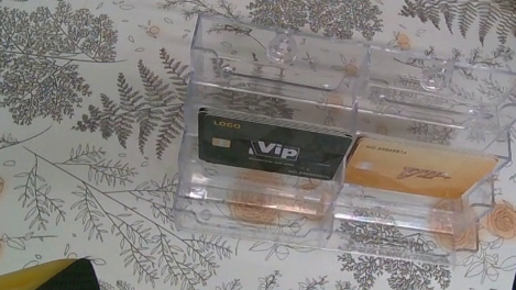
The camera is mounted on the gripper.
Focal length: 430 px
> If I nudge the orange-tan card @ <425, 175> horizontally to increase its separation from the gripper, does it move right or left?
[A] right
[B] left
[A] right
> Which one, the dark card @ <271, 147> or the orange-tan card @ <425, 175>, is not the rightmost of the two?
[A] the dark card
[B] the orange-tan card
[A] the dark card
